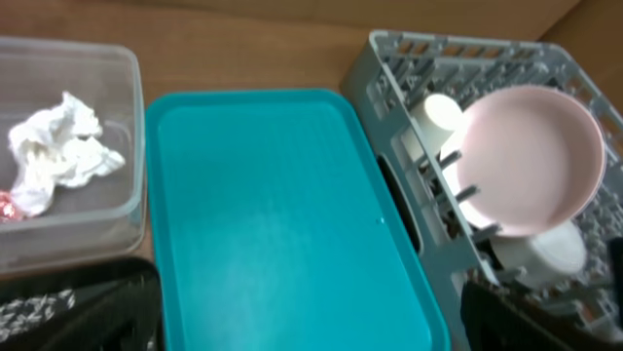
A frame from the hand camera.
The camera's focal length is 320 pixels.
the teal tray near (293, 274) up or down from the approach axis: down
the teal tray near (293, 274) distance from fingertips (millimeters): 283
